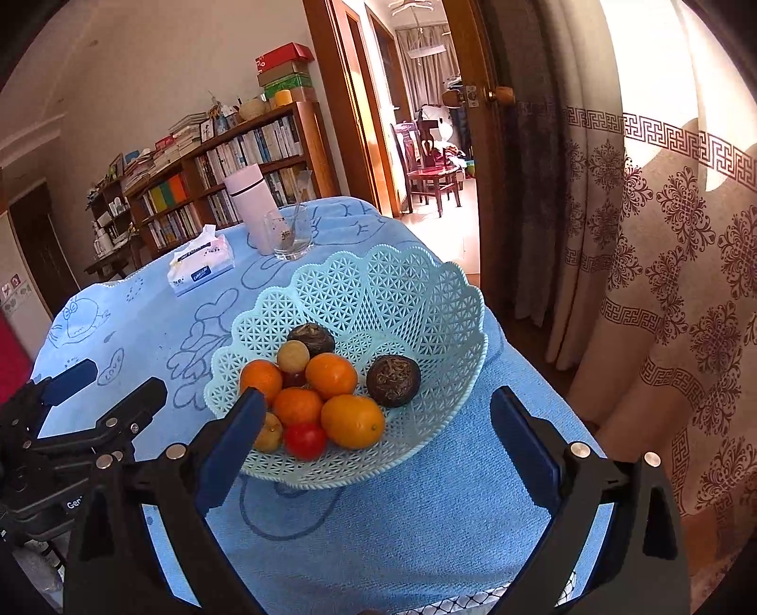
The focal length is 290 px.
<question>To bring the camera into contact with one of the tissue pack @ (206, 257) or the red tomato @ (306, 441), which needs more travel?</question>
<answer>the tissue pack</answer>
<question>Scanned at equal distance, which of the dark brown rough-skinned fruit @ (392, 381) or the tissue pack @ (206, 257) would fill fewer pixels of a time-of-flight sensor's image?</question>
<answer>the dark brown rough-skinned fruit</answer>
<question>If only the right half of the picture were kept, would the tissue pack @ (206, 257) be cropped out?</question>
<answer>yes</answer>
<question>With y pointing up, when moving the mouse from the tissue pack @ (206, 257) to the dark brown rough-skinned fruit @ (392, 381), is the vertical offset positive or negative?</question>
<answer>negative</answer>
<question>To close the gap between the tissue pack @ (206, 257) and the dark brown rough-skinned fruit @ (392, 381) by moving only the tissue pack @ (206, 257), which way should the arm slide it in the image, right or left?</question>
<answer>right</answer>
